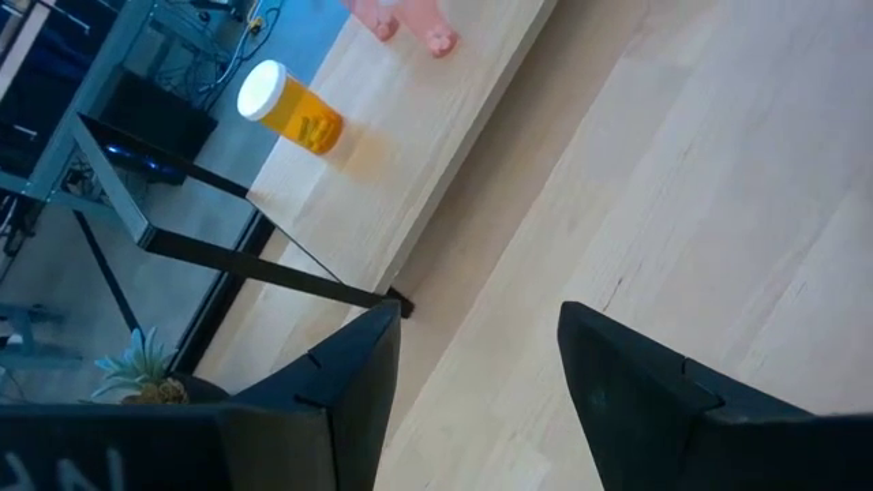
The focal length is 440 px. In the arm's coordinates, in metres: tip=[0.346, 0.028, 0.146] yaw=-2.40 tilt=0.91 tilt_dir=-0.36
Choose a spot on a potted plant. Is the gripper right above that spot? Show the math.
Potted plant: at (141, 377)
Where the gripper would land: (608, 392)
Gap right in the picture ~ -0.334 m
Gap up in the picture ~ 0.024 m
Picture right, in the arm's axes = (cos(yaw), sin(yaw)) = (cos(-2.40), sin(-2.40)) = (-0.737, -0.675)
Picture up, in the arm's axes = (-sin(yaw), cos(yaw)) = (0.675, -0.737)
Move = gap right * picture right + gap up * picture up = -0.334 * (-0.737, -0.675) + 0.024 * (0.675, -0.737) = (0.262, 0.208) m
Goal = tip + move = (0.346, 0.028) + (0.262, 0.208) = (0.608, 0.236) m
Distance to move = sqrt(0.262**2 + 0.208**2) = 0.335 m
Lined up (within 0.02 m)? 0.335 >= 0.02, so no
